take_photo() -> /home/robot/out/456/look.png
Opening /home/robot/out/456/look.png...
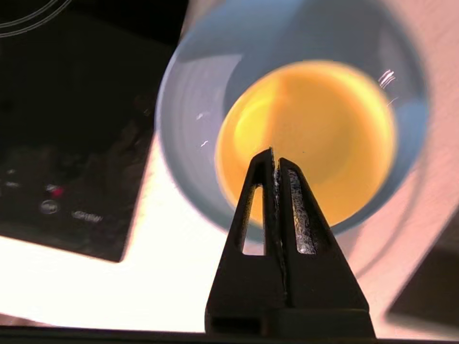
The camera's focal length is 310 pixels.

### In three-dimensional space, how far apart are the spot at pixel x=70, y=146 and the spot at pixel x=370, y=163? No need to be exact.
9 inches

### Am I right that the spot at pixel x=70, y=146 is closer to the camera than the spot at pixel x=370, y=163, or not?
nope

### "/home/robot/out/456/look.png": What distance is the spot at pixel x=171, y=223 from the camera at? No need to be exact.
11 inches

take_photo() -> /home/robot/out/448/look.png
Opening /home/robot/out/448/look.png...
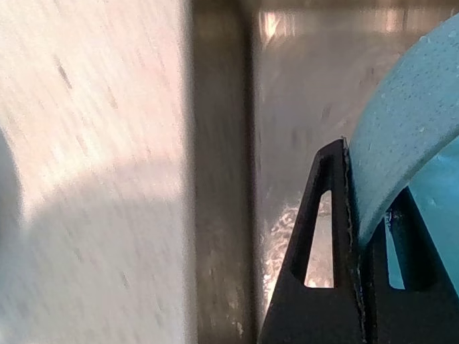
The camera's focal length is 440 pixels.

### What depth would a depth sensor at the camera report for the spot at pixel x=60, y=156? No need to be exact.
10 inches

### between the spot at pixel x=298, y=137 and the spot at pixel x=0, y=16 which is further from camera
the spot at pixel x=298, y=137

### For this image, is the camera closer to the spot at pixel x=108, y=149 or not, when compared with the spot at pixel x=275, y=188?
yep

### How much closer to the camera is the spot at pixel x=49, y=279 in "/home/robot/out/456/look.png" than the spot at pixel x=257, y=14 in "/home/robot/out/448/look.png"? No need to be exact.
7 inches

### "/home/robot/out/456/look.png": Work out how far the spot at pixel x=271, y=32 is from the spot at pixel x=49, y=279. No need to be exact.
11 inches

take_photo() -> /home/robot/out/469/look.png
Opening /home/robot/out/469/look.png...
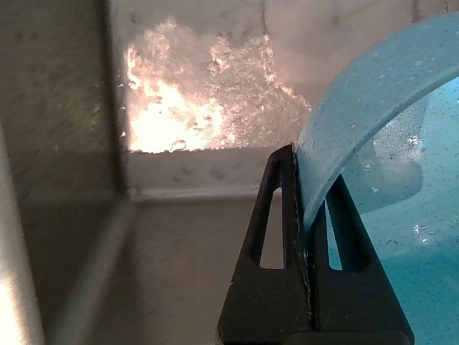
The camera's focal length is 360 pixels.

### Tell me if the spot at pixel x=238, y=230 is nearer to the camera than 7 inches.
nope

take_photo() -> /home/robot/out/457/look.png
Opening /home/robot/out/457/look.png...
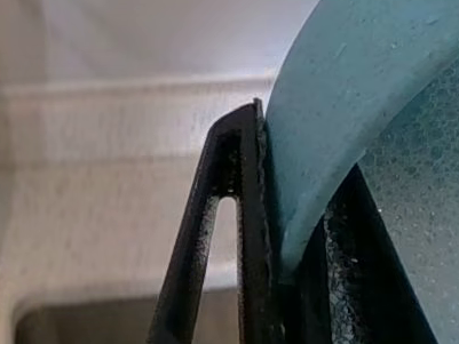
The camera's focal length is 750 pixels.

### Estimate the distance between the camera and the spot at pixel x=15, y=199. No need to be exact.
17 inches

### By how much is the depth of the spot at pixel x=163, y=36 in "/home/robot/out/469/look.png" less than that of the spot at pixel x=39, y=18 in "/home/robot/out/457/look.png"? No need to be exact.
3 inches

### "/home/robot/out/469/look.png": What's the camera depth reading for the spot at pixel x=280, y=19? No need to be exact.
14 inches

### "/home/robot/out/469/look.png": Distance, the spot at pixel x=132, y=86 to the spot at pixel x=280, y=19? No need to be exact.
6 inches

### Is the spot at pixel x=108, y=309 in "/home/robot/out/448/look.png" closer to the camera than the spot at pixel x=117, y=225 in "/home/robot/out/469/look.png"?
yep

